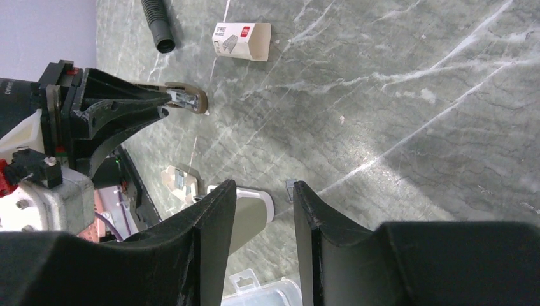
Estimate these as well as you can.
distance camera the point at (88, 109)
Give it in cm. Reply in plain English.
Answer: Depth: 19.7 cm.
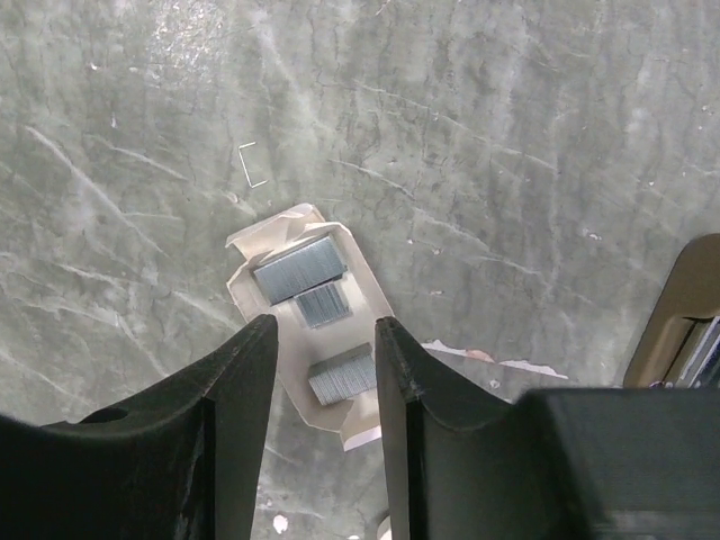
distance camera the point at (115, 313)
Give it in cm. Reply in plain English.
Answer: Depth: 15.9 cm.
